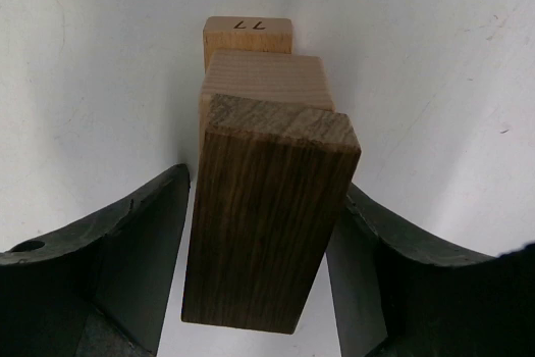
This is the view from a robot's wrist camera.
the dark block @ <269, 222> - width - 1.1 inches
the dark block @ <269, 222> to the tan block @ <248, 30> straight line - 2.1 inches
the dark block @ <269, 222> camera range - 3.3 inches
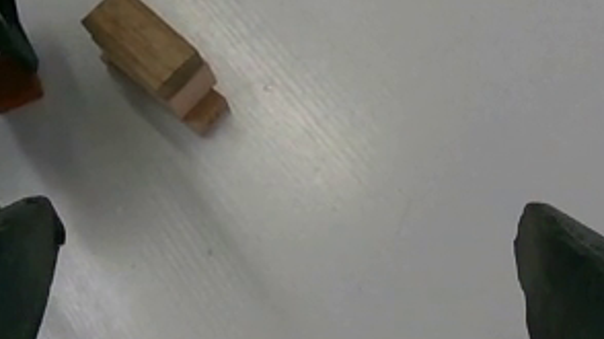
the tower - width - 1.3 inches
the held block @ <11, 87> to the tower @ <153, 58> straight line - 4.1 inches
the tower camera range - 16.0 inches
